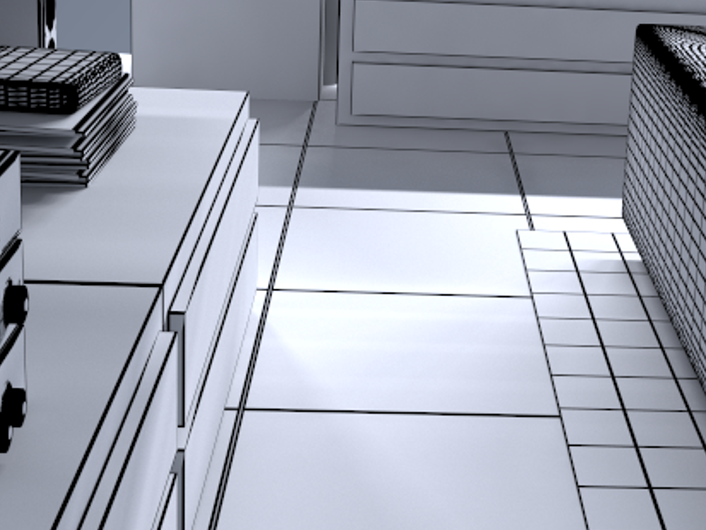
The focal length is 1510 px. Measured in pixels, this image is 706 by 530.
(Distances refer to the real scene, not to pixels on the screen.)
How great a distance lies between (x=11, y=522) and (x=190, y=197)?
39.6 inches

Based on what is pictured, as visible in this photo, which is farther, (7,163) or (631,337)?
(631,337)

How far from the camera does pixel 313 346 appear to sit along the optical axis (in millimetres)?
2975

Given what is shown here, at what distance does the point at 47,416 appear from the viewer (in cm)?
161

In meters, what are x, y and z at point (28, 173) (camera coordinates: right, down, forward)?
(-0.49, -0.14, 2.35)

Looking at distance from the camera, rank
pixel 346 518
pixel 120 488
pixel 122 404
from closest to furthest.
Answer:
pixel 120 488 → pixel 122 404 → pixel 346 518

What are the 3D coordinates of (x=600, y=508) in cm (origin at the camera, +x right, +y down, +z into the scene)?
(39, 38, 237)

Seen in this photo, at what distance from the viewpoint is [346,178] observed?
13.4ft

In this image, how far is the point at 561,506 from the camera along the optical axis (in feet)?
7.80

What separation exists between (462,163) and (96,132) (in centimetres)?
198

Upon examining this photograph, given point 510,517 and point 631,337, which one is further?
point 631,337

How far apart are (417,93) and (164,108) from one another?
5.91ft

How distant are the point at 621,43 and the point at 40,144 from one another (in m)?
2.59

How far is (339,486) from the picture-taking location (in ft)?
7.99

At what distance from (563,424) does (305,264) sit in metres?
0.96

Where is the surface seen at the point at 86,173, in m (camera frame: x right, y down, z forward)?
(-0.41, -0.14, 2.39)

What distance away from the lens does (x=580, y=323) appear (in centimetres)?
311

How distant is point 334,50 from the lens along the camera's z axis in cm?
516

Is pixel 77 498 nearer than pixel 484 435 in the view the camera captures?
Yes

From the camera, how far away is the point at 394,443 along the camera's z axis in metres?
2.58

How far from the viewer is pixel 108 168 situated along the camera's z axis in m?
2.49

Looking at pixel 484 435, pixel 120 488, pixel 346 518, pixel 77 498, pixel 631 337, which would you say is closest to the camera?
pixel 77 498

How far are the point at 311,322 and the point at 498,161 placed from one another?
1.37 meters
